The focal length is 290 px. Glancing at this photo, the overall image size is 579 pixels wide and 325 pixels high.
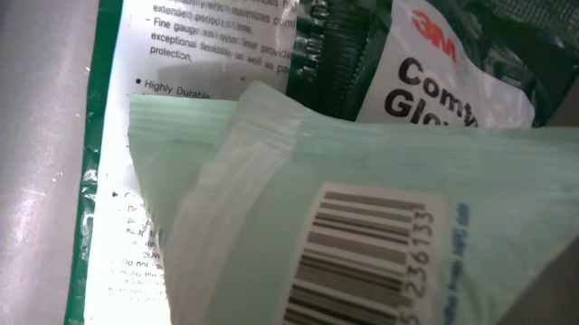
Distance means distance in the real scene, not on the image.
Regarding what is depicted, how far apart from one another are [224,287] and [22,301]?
0.090 metres

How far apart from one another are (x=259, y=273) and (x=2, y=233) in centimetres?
9.4

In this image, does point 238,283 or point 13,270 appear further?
point 13,270

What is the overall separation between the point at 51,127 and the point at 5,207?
30 mm

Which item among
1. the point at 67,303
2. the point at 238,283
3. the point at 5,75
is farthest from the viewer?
the point at 67,303

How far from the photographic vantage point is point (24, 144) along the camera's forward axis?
0.092 meters

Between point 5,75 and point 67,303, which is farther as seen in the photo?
point 67,303

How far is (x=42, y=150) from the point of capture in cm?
9.5

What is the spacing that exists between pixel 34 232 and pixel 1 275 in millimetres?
17

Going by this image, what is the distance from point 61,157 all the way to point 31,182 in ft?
0.040

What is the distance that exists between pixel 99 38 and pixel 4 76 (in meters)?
0.027

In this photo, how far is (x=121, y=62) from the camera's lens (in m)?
0.097

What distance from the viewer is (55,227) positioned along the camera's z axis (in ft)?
0.333

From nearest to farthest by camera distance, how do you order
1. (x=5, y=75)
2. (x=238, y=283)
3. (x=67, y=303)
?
(x=238, y=283) < (x=5, y=75) < (x=67, y=303)

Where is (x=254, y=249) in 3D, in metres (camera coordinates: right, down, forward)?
(-0.008, 0.020, 0.066)

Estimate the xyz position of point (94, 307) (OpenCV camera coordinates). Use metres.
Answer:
(-0.074, 0.054, 0.109)

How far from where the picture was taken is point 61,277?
10.5 cm

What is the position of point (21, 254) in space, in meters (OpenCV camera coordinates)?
(-0.092, 0.031, 0.099)

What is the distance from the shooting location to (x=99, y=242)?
0.107 meters

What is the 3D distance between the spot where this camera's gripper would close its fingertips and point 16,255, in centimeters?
9.2

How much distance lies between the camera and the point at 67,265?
0.345ft

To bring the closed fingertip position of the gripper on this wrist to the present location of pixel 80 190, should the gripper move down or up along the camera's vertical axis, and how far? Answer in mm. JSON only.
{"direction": "up", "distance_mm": 24}

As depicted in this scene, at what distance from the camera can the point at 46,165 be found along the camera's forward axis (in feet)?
0.317

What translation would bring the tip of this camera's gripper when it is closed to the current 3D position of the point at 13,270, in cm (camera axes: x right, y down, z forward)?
(-9.3, 0.3, 0.3)

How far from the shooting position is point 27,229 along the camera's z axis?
9.8 centimetres
